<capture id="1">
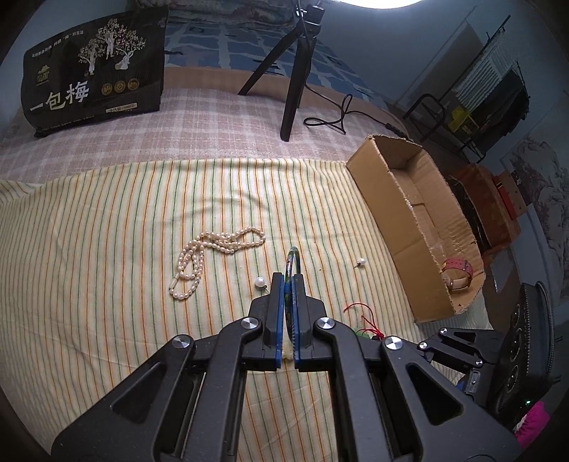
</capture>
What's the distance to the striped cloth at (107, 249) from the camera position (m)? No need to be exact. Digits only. 0.14
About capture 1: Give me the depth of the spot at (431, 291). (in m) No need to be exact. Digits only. 0.20
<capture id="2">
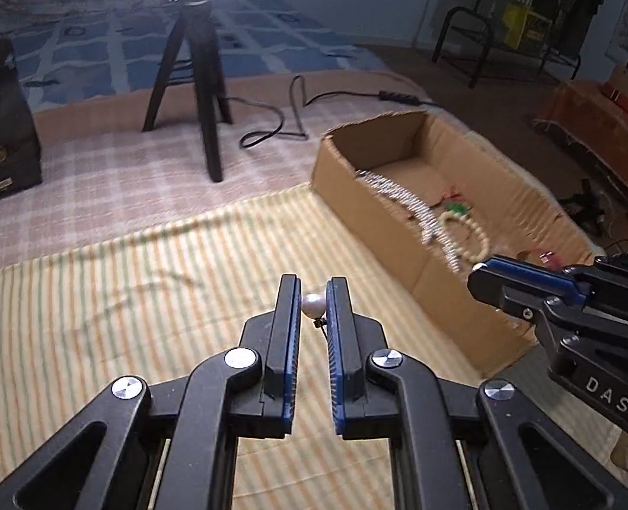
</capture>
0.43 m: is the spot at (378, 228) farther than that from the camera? no
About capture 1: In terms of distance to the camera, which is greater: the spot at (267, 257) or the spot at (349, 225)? spot at (349, 225)
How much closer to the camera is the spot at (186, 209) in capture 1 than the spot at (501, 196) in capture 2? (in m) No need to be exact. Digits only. 0.17
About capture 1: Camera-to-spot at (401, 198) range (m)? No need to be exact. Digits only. 0.23
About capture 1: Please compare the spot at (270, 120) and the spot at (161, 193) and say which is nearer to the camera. spot at (161, 193)
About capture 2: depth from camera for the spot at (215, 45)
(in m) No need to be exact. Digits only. 0.32
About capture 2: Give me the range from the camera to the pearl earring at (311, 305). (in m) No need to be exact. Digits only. 0.12
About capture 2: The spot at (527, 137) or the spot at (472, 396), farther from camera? spot at (527, 137)
